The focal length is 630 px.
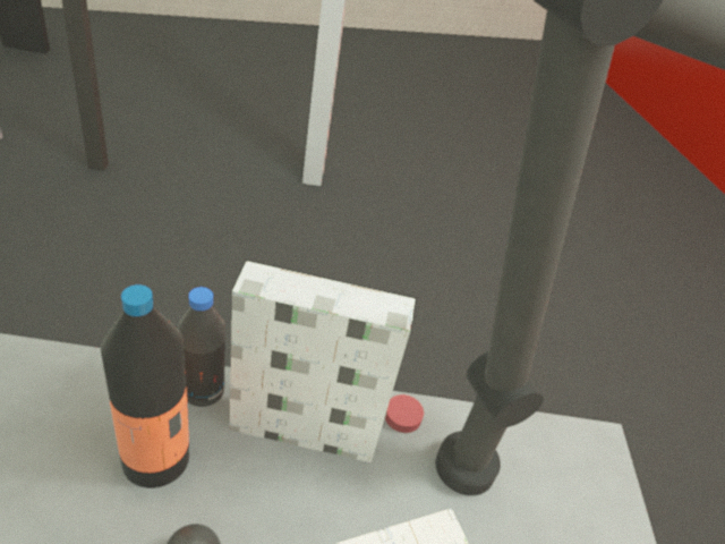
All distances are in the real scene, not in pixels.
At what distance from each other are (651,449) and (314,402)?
1484mm

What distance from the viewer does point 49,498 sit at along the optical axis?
31.30 inches

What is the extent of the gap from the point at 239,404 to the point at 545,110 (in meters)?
0.573

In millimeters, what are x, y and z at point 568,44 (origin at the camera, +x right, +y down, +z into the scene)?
(145, -160, 444)

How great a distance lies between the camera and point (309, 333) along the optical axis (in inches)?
29.46

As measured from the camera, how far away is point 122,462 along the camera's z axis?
0.811m

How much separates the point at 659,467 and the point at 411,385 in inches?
30.29

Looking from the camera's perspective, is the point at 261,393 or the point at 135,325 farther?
the point at 261,393

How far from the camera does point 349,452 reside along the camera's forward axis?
0.894 meters

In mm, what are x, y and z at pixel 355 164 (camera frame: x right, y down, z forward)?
(-33, -485, 2859)

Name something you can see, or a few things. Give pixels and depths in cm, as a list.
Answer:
- bottle [203, 349]: 84.5 cm
- box [314, 359]: 77.7 cm
- cap [403, 414]: 95.1 cm

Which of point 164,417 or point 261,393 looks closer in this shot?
point 164,417

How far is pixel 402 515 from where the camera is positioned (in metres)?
0.850

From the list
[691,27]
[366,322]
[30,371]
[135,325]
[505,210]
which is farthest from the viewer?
[505,210]

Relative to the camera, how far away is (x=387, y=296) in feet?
2.479

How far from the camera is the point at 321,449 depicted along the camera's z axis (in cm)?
90.0

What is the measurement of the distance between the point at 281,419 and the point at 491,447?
0.286 m

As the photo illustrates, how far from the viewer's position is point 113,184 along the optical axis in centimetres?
248.4
